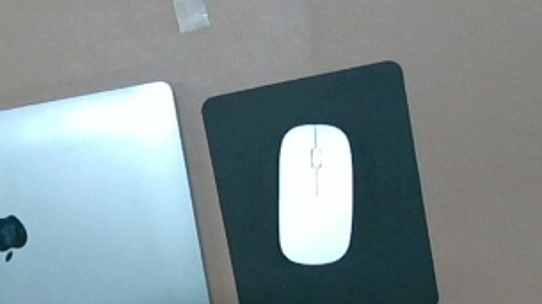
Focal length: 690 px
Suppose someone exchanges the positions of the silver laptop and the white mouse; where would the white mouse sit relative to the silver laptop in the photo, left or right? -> Left.
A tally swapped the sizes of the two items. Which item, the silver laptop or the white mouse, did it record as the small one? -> The silver laptop.
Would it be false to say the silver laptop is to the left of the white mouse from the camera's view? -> No.
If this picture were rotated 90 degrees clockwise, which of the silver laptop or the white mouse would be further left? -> The silver laptop.
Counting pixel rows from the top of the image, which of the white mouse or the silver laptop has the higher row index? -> The silver laptop.
